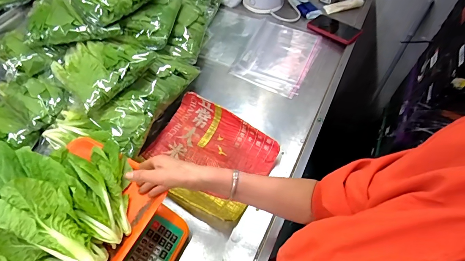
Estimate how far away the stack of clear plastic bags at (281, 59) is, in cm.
89.5
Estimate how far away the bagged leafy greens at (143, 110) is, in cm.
68.6
